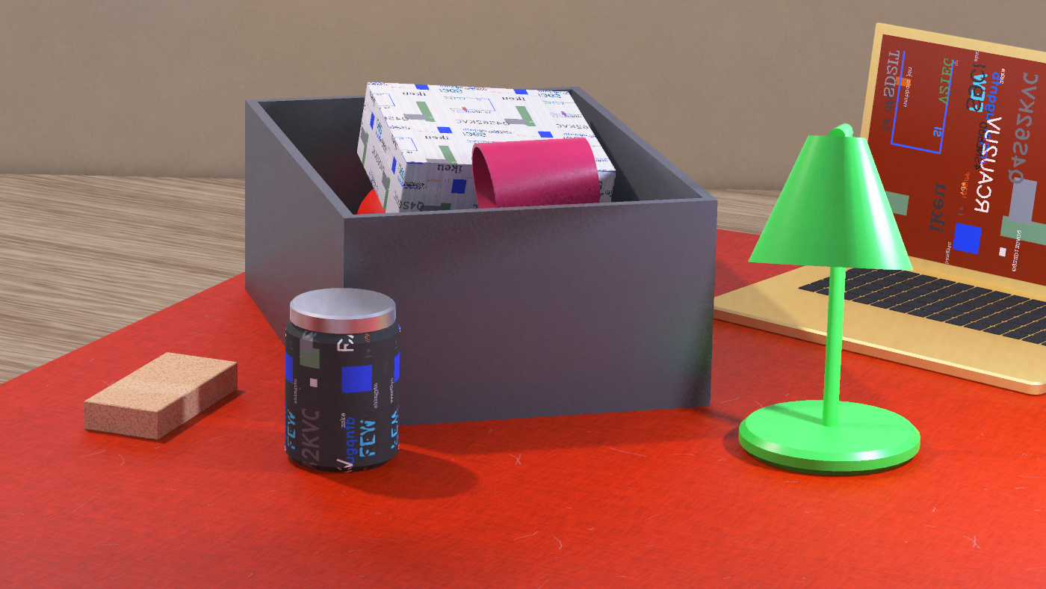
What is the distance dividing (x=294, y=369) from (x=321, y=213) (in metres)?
0.19

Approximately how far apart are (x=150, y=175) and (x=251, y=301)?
3.54 m

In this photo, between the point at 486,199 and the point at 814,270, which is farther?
the point at 814,270

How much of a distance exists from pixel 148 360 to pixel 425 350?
0.928 ft

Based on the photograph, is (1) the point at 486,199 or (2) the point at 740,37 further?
(2) the point at 740,37

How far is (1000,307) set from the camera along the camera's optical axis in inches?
126.47

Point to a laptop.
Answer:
(949,217)

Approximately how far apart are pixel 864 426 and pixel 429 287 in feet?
1.16

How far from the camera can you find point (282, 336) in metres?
3.11

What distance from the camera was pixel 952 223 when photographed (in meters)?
3.31

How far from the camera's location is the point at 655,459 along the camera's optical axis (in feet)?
9.32

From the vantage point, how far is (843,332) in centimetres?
313.2

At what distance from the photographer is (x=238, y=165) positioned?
6727mm

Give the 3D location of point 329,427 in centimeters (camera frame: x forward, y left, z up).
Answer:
(278.1, 14.4, -10.0)

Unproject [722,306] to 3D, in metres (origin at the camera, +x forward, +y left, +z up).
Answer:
(3.200, -0.171, -0.011)

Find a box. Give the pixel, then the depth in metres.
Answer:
(161,395), 2.890 metres

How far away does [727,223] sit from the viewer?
650.4 centimetres

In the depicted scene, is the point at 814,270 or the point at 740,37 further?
the point at 740,37

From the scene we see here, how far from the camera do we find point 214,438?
2867mm
